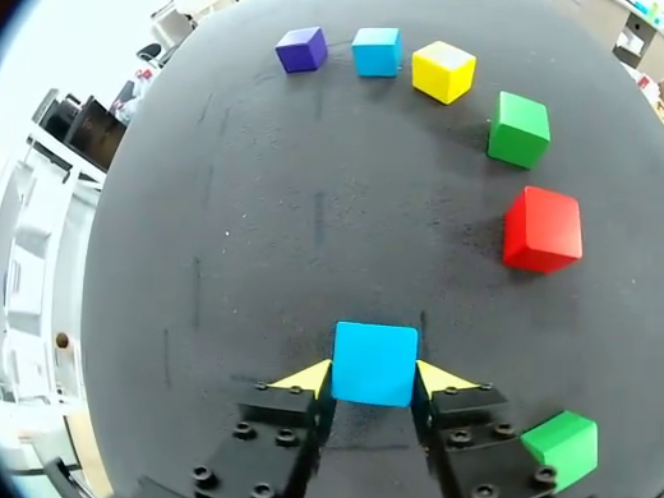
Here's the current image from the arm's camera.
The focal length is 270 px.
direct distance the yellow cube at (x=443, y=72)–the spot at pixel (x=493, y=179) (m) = 0.073
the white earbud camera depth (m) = Not visible.
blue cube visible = Yes.
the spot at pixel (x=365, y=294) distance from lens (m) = 0.127
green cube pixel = (x=520, y=129)
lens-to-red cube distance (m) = 0.086
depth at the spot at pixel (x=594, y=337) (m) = 0.086
